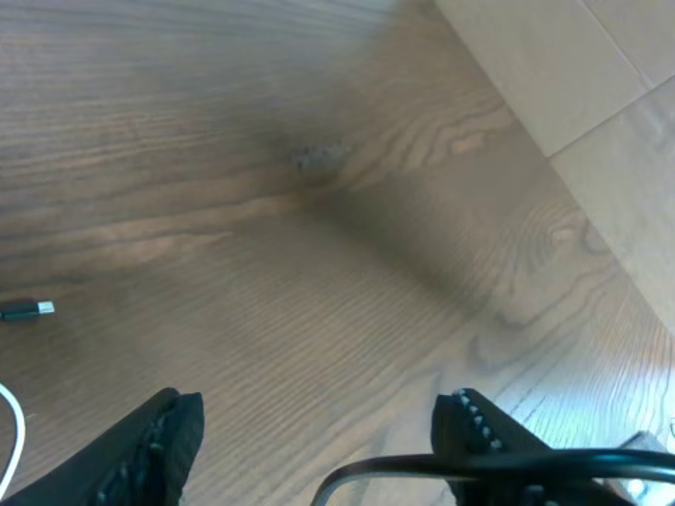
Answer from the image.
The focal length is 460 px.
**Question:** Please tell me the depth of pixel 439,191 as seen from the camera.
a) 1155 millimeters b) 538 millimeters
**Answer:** b

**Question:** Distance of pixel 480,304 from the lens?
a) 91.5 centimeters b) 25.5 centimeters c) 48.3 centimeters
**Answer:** c

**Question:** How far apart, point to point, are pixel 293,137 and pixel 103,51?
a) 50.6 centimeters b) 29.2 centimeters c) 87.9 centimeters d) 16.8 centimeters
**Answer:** d

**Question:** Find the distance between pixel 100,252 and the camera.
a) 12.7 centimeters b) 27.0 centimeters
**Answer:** b

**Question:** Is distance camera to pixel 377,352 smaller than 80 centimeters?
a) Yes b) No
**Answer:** a

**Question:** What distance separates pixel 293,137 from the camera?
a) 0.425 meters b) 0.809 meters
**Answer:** a

